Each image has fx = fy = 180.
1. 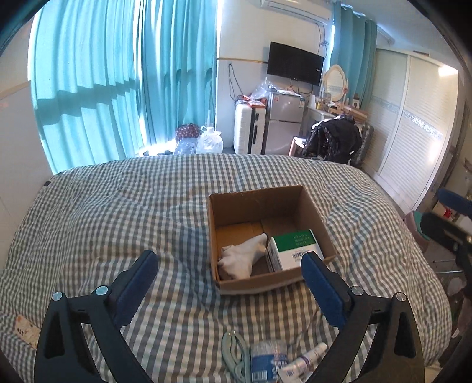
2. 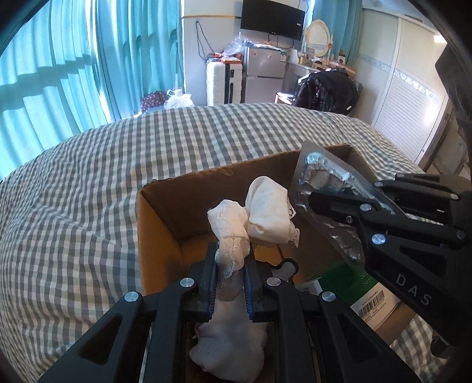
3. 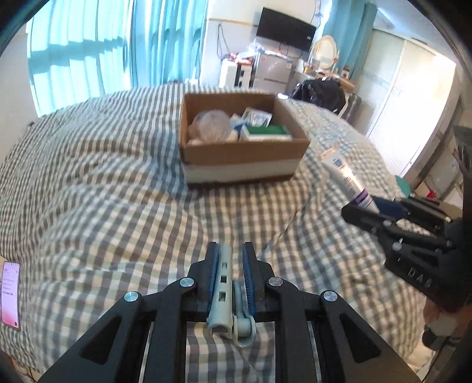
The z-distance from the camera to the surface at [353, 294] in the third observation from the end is 0.062 m.
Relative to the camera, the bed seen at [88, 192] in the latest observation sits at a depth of 0.209 m.
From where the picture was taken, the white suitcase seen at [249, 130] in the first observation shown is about 1.769 m away.
